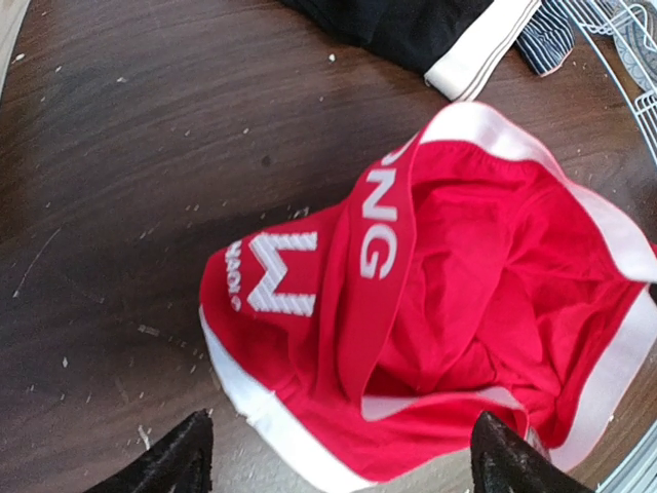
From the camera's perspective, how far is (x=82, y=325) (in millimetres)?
154

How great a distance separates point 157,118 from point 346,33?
0.13 meters

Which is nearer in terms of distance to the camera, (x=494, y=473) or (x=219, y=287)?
(x=494, y=473)

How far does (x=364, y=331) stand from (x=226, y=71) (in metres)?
0.18

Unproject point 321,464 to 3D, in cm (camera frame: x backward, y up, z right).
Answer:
(-16.0, -11.0, -0.9)

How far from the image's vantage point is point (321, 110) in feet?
0.65

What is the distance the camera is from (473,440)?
0.297ft

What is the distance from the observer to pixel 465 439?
163mm

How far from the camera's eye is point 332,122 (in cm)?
19.7

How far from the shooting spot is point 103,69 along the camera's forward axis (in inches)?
6.83

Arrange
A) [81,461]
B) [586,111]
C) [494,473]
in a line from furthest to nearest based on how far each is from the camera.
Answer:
[586,111] > [81,461] > [494,473]

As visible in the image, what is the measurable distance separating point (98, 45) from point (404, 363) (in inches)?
11.28

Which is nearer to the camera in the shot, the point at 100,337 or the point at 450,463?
the point at 100,337

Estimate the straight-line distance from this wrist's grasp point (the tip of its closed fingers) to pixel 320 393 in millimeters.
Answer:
67

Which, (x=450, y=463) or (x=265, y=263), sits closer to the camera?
(x=265, y=263)

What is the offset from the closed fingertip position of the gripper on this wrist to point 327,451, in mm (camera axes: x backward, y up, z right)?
(-68, -50, -6)

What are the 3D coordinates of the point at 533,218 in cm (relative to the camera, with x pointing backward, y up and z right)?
(-17.1, 2.1, 10.9)

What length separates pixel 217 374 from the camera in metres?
0.17

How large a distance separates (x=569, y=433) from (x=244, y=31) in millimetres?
351

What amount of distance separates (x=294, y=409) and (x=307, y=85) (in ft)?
0.61

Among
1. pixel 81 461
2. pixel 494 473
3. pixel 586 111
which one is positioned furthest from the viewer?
pixel 586 111

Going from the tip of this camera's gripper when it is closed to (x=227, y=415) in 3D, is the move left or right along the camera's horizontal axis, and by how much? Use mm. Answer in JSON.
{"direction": "left", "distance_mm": 60}

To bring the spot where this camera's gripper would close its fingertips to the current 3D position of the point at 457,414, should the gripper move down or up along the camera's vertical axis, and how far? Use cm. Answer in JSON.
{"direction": "down", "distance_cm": 2.8}

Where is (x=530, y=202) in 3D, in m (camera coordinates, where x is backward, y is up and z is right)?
(-0.165, 0.029, 0.103)

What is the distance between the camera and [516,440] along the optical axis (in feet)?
0.23

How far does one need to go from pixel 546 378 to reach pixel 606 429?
13.0 centimetres

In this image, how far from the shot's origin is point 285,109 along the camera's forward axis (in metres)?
0.19
